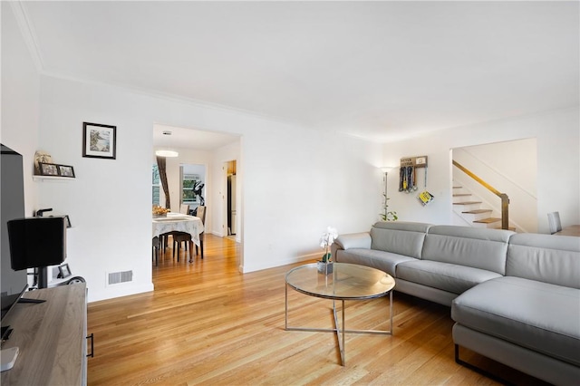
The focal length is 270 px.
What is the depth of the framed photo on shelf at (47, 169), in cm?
264.7
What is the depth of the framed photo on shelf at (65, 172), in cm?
281.3
